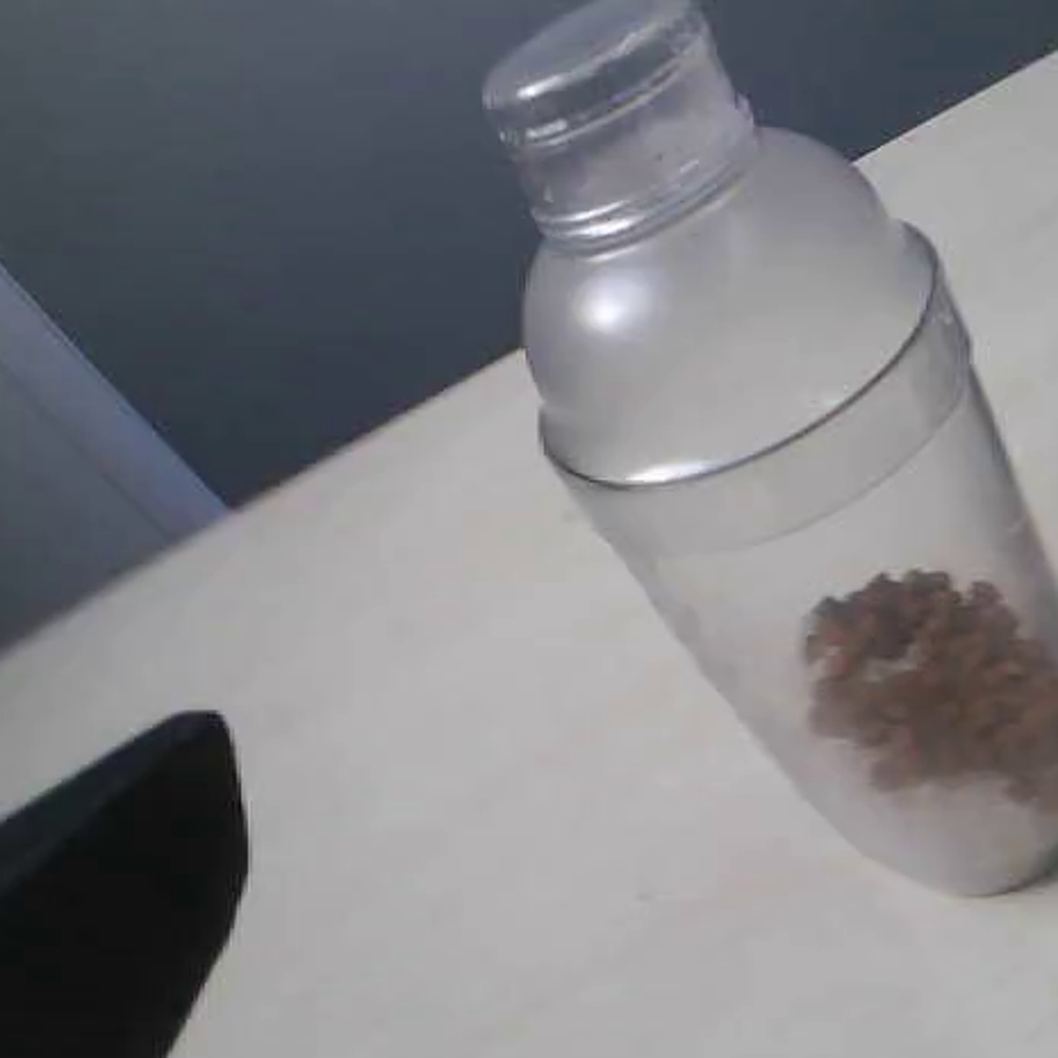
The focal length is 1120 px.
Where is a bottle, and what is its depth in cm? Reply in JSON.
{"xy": [767, 426], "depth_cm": 19.5}
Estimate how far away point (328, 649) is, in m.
0.50
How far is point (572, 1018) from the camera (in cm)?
30.6
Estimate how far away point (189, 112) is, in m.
0.85
